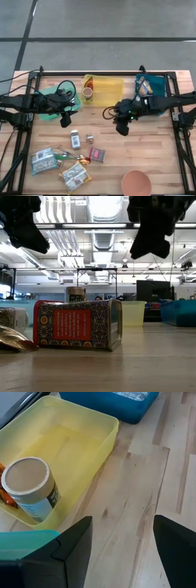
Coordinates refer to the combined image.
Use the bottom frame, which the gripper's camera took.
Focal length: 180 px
What's the fingertip-to-target distance if the target is the cardboard-lidded cup at (29, 488)? Answer in cm. Leave out the unit.
14.4

